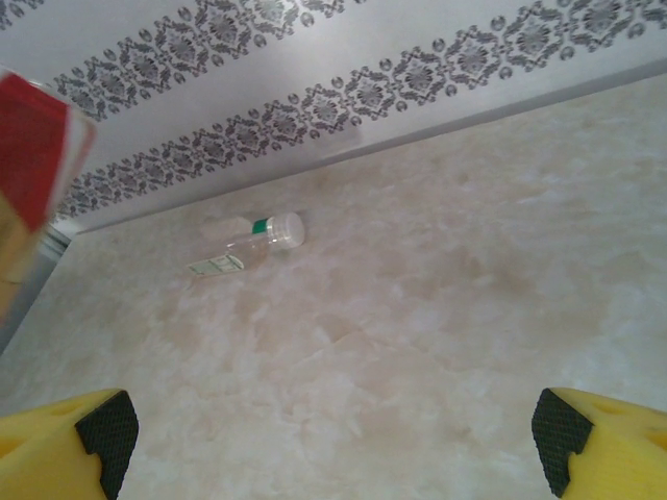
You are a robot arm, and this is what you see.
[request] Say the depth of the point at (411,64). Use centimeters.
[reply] Approximately 45.0 cm.
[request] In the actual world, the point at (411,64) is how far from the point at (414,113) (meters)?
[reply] It comes to 0.063 m.
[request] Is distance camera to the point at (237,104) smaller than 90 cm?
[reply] Yes
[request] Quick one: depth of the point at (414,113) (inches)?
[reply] The depth is 19.6 in.
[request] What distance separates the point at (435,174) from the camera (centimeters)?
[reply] Maybe 46.2 cm.
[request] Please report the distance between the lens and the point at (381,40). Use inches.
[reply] Approximately 17.1 in.
